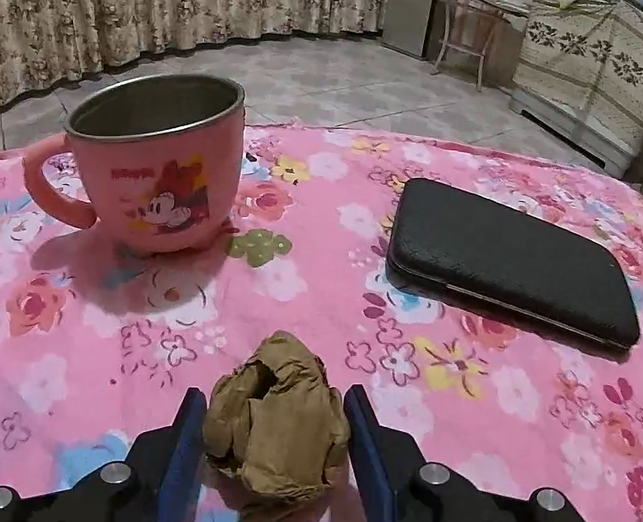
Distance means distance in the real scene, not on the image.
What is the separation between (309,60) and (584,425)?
7.239ft

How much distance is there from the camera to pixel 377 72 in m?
1.971

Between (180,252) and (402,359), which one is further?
(180,252)

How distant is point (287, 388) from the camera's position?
0.313 feet

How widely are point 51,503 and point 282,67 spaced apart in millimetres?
2079

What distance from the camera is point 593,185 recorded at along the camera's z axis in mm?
308

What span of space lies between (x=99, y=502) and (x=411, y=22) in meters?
2.858

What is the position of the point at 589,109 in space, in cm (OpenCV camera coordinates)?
(132.4, -76.0, 154.7)

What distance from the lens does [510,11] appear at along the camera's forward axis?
1.756 metres

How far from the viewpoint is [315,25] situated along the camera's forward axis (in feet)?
7.670

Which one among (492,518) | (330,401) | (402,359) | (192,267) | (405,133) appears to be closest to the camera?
(492,518)

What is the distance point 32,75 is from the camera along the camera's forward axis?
1.446 m

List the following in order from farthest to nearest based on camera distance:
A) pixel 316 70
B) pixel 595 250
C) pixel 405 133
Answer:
pixel 316 70 > pixel 405 133 > pixel 595 250

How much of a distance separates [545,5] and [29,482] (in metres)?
2.309

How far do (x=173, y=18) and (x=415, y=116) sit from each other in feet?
4.523

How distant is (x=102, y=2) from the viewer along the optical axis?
144.1 cm

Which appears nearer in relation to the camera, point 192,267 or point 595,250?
point 192,267

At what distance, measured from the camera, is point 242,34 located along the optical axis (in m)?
2.124

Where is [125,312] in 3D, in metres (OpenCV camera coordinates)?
(-0.083, 0.021, 0.156)

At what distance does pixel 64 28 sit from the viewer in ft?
4.591

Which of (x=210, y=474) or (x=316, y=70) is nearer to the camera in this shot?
(x=210, y=474)

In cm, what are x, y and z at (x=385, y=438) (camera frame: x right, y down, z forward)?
(1.6, 4.0, 8.5)

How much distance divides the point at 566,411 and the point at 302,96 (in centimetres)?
162.2
